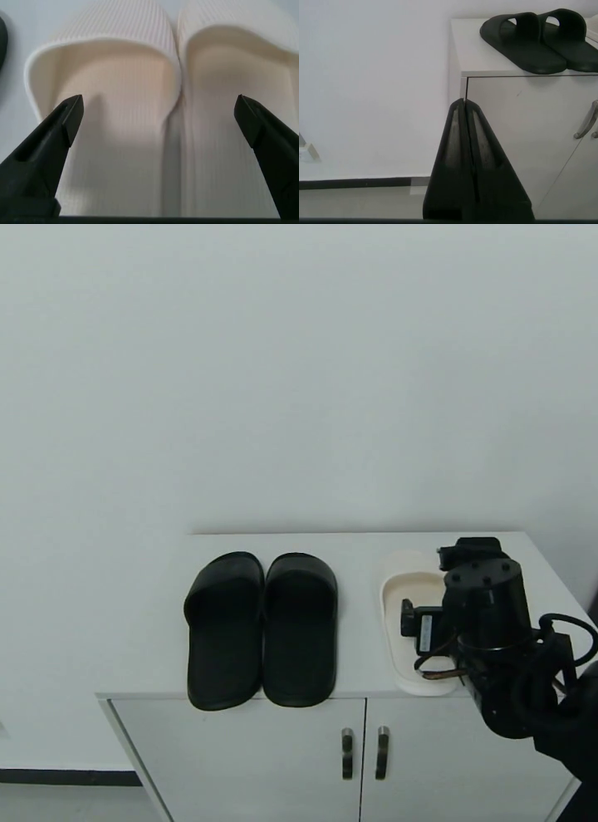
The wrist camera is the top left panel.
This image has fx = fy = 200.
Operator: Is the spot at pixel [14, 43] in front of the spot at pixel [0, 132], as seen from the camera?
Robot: no
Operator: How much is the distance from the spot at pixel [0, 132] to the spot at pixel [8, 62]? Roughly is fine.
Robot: The direct distance between the spot at pixel [0, 132] and the spot at pixel [8, 62] works out to 70 mm.
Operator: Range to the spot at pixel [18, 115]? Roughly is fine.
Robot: The distance between the lens and the spot at pixel [18, 115] is 176 mm.
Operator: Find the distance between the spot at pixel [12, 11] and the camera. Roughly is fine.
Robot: The spot at pixel [12, 11] lies at roughly 219 mm from the camera.
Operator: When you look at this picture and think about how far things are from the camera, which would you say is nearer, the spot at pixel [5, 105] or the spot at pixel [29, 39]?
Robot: From the camera's viewpoint, the closer of the spot at pixel [5, 105] and the spot at pixel [29, 39] is the spot at pixel [5, 105].
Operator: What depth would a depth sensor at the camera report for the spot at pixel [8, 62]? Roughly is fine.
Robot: The distance from the camera to the spot at pixel [8, 62] is 192 mm.
